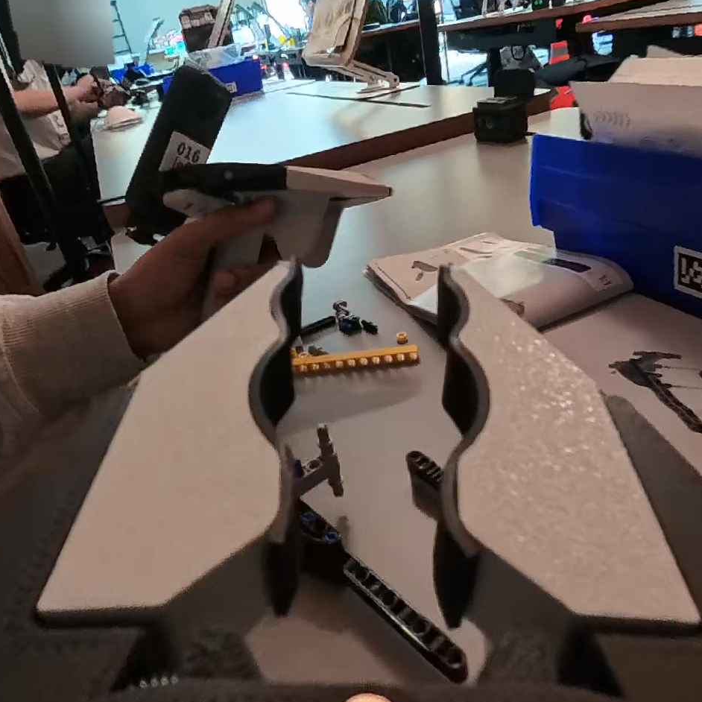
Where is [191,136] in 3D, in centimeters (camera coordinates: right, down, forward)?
(-11.2, -15.6, 42.5)

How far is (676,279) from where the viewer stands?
1.188 ft

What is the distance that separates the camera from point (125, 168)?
3.531 feet

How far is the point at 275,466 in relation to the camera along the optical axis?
0.081m

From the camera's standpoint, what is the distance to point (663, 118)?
0.318 meters

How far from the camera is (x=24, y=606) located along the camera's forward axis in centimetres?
6.6

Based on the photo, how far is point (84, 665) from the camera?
0.200 feet

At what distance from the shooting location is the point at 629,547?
2.74 inches

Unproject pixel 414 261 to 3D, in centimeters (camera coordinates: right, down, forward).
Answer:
(5.6, -7.9, 50.4)

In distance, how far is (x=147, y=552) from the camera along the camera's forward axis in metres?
0.071

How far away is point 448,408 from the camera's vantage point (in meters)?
0.114

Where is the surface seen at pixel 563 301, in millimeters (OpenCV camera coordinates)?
(138, -34, 379)
